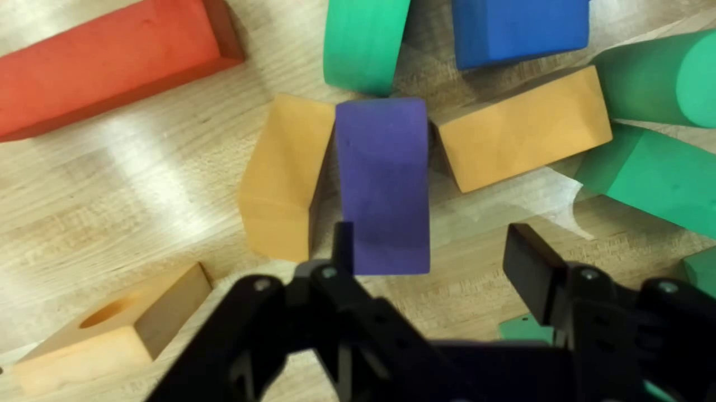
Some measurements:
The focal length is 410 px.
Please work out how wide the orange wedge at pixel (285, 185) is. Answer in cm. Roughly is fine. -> About 4 cm across.
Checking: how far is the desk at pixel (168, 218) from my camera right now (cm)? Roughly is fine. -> Approximately 27 cm.
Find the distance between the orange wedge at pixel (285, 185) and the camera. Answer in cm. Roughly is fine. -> 21 cm from the camera.
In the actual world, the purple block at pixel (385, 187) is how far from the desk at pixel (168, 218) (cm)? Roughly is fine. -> My estimate is 16 cm.
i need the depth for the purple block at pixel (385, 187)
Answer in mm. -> 185 mm.
